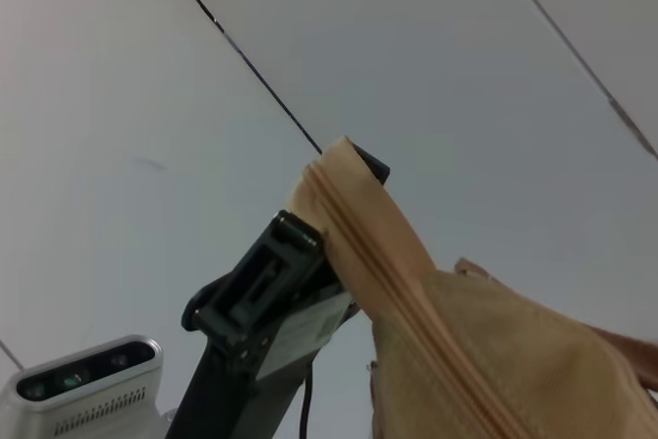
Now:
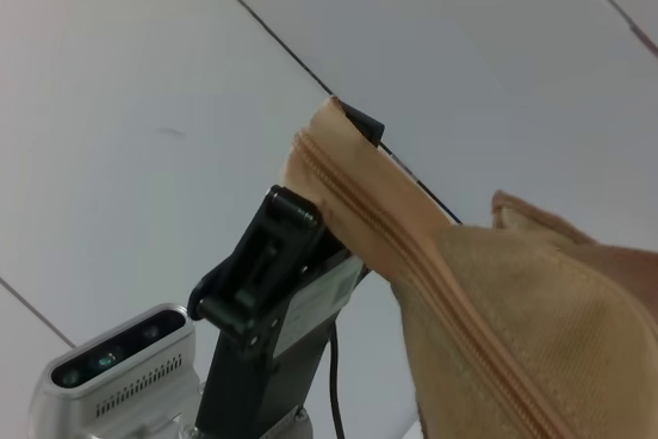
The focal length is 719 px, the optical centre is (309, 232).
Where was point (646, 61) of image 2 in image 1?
[623, 135]
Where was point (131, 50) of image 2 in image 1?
[122, 83]
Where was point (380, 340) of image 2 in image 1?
[345, 394]
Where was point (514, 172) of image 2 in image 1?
[489, 234]
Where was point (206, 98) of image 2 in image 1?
[192, 137]
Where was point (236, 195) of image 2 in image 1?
[212, 234]
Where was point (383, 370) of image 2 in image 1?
[345, 425]
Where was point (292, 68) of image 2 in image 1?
[279, 116]
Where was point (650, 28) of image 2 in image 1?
[628, 103]
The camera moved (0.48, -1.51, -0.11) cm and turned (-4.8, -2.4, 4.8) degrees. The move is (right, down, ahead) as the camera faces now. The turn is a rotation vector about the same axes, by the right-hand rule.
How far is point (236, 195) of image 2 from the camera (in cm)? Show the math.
Same point in image 1: (212, 234)
Lens distortion: small
Without the rotation = (212, 234) rotated by (4.8, 2.4, -4.8) degrees = (240, 181)
Parallax in y = 181 - 195 = -14 px
Pixels from centre = 181 - 232 = -51 px
Depth = (focal length * move down - pixels from centre * move ahead) / parallax = (719 * (-1.51) - (-51) * (-0.11)) / (-14) = (-1085.69 - 5.61) / (-14) = -1091.3 / (-14) = 78.0 cm
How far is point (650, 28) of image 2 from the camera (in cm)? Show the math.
Same point in image 1: (628, 103)
Lens distortion: small
Without the rotation = (628, 103) rotated by (4.8, 2.4, -4.8) degrees = (657, 8)
Parallax in y = 8 - 28 = -20 px
Pixels from centre = 8 - 232 = -224 px
Depth = (focal length * move down - pixels from centre * move ahead) / parallax = (719 * (-1.51) - (-224) * (-0.11)) / (-20) = (-1085.69 - 24.64) / (-20) = -1110.33 / (-20) = 55.5 cm
